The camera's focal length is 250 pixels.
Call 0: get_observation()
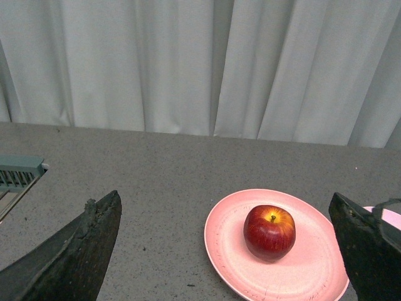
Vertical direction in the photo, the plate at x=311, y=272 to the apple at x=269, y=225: up.
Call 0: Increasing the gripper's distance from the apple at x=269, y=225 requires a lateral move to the left.
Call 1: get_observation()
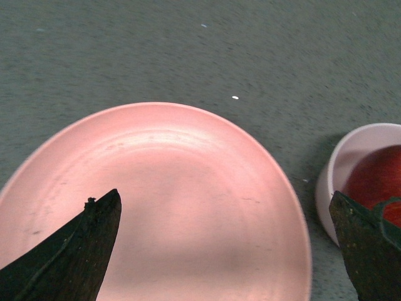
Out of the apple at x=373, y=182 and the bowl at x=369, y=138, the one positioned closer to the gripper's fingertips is the apple.
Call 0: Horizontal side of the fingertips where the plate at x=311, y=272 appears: right
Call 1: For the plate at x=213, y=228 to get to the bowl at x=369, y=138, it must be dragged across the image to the right.
